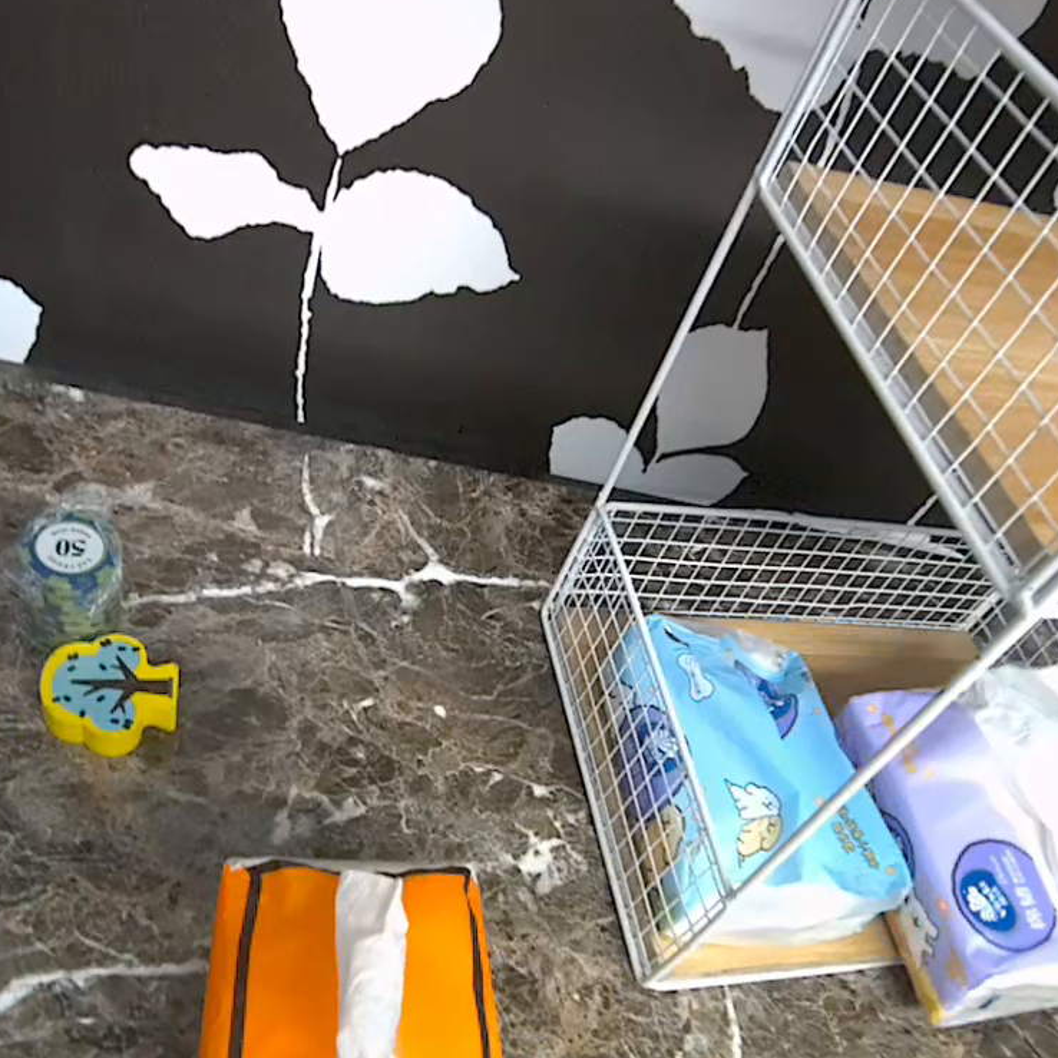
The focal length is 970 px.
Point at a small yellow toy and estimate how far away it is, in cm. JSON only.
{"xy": [108, 696], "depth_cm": 40.6}
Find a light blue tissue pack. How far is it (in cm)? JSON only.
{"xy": [739, 696], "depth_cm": 43.2}
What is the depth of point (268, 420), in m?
0.586
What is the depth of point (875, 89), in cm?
46.7
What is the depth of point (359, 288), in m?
0.527
